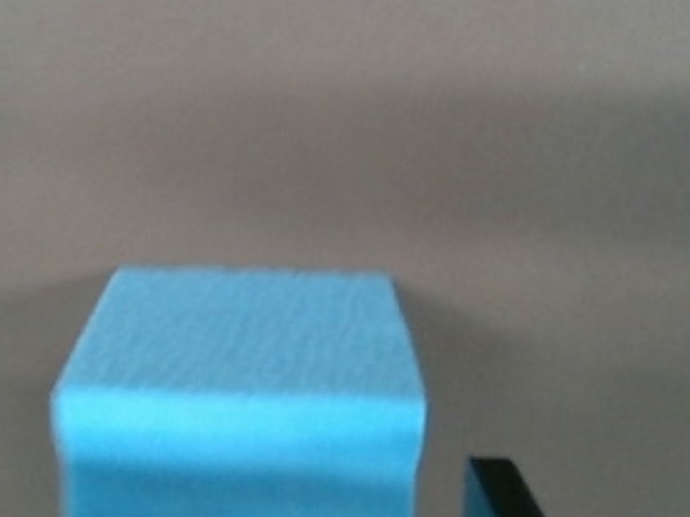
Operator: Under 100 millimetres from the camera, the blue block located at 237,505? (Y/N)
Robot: N
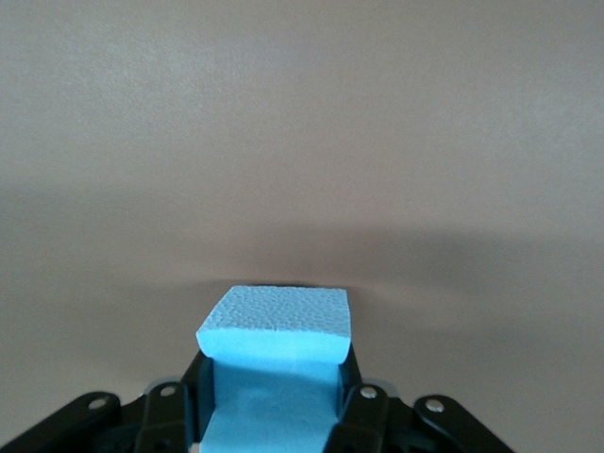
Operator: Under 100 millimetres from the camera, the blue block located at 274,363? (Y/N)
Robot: N
